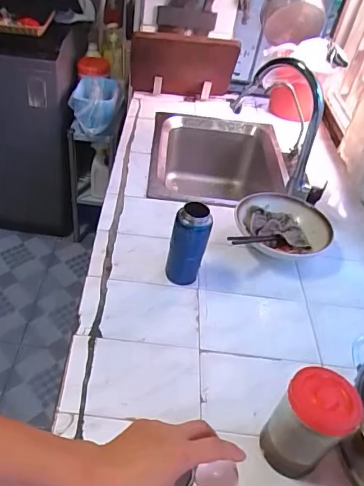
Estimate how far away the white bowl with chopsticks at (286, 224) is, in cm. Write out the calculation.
Opposite edges: (236, 224), (331, 225)
Physical size ≈ 21.3 cm
Size in pixels = sqrt((331 - 236)^2 + (225 - 224)^2) = 95 px
Focal length ≈ 440 px
Distance = focal length * physical size / size in pixels = 440 * 21.3 / 95 = 98.7 cm
